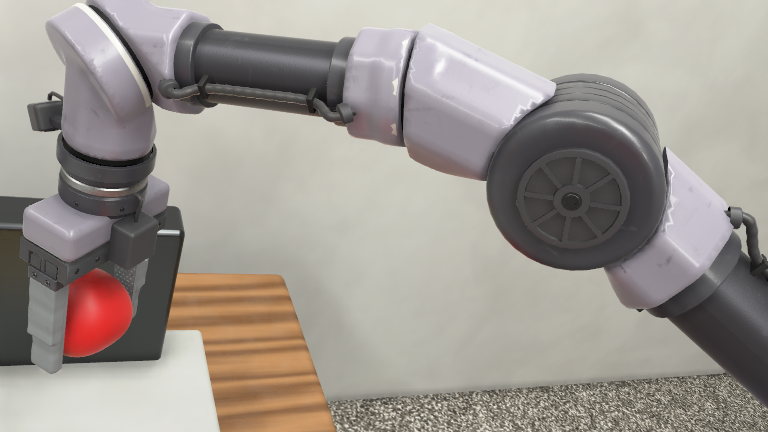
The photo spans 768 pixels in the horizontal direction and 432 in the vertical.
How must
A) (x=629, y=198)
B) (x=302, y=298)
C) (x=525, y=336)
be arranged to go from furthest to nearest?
(x=525, y=336) > (x=302, y=298) > (x=629, y=198)

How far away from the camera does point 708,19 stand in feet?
6.22

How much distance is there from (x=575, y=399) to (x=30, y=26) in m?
2.31

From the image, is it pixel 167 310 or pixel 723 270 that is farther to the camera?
pixel 167 310

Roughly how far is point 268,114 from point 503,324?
1.23 m

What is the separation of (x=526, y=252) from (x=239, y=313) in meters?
1.10

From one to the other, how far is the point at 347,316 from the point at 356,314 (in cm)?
2.9

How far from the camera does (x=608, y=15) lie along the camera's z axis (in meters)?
1.77

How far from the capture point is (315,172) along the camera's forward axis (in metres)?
1.75

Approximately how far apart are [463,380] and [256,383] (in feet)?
4.59

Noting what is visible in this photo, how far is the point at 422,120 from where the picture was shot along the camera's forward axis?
393 millimetres

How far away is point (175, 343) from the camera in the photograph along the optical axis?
1092 millimetres

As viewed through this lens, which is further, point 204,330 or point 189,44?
point 204,330

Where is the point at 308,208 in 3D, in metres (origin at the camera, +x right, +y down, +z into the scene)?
(-0.199, -0.020, 1.816)

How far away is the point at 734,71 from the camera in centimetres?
205.1

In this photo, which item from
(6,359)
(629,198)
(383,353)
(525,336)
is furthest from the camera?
(525,336)

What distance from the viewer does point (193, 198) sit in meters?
1.68

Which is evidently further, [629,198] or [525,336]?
[525,336]

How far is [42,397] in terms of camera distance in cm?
93.9

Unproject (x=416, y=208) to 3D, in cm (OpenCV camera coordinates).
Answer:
(9.2, -2.1, 194.7)

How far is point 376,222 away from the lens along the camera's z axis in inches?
75.87

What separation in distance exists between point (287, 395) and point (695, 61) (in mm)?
1495

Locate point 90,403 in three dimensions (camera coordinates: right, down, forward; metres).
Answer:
(-0.407, 0.260, 0.954)
